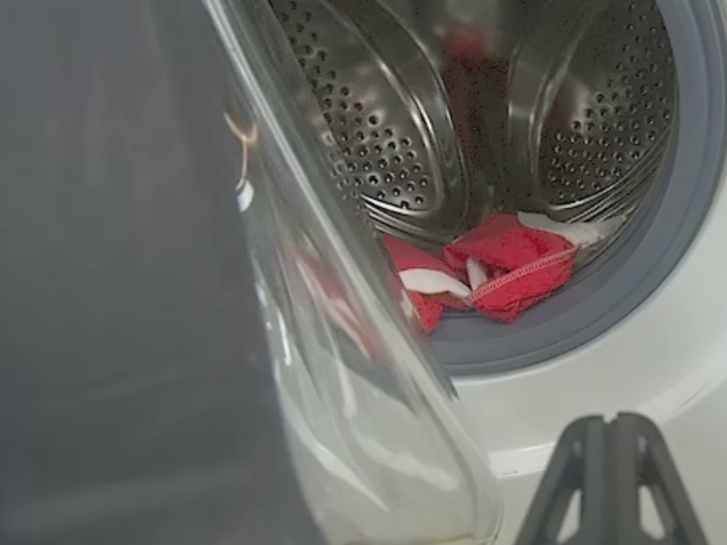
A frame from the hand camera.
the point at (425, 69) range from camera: 79.6 centimetres.
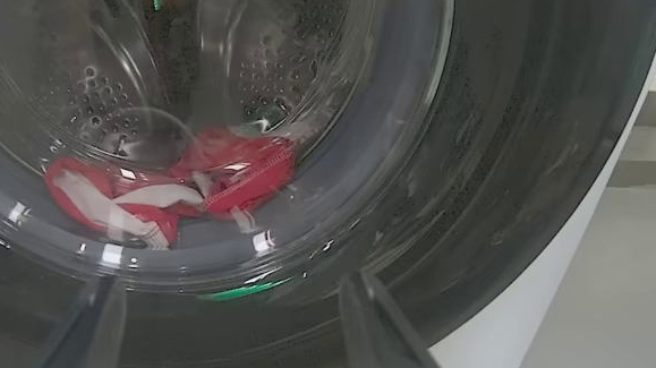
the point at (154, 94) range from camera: 37.7 centimetres.
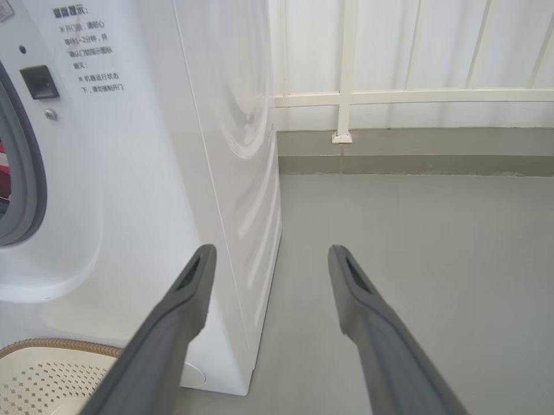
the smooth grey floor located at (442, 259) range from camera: 67.6 centimetres.
